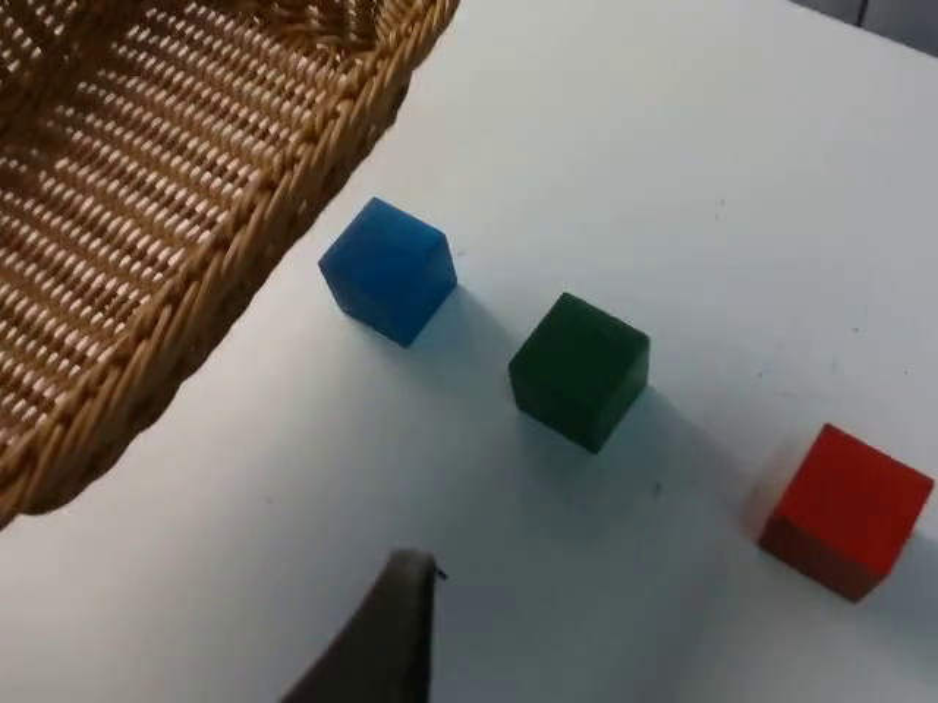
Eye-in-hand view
which way does the dark green cube @ column 579, row 371 move in the image to get to the red cube @ column 849, row 510, up or down?
down
Does the whole blue cube @ column 389, row 270 have a width smaller than 32 mm?
no
In this photo, which way must the red cube @ column 849, row 510 travel vertically to reach the whole blue cube @ column 389, row 270: up or down?
up
